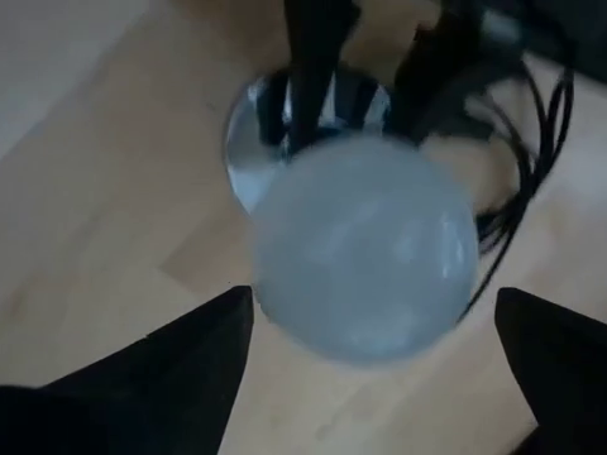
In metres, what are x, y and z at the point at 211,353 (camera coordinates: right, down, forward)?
(-0.018, 0.025, 0.082)

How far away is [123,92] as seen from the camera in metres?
0.192

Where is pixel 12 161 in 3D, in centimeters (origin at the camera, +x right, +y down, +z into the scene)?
(-12.4, -2.8, 18.4)

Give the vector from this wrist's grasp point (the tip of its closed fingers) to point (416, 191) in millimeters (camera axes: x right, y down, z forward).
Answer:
(12, -29, -1)

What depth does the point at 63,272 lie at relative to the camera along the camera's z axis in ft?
0.669

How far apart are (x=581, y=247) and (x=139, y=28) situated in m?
0.338

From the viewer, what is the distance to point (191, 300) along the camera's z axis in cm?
22.9

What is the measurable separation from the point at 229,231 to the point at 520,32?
0.160m

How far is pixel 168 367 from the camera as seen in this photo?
0.067 metres

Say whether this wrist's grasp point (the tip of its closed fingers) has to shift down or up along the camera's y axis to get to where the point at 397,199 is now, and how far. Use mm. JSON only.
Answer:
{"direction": "up", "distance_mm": 26}

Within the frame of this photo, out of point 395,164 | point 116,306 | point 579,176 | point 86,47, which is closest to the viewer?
point 395,164

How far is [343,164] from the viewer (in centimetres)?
10.8

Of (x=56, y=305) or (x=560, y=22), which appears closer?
(x=560, y=22)

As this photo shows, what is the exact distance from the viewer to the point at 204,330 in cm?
8.0

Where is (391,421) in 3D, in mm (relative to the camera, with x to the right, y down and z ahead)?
(68, 150, 313)

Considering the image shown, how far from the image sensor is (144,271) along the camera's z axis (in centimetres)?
21.6

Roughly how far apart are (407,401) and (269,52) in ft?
0.864

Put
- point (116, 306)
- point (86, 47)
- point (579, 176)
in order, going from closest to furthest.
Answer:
point (86, 47) → point (116, 306) → point (579, 176)

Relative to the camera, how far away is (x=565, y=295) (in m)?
0.328

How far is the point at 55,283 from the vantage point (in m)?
0.204

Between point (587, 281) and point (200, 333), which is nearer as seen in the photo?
point (200, 333)

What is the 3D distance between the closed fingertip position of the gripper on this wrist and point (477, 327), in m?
0.239

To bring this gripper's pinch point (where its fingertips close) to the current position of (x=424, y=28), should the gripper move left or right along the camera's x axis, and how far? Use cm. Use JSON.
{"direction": "right", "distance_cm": 4.3}

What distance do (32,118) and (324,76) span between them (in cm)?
12.8

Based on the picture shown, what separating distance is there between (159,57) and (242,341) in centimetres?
14.9

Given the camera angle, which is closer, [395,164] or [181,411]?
[181,411]

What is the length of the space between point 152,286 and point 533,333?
0.186 meters
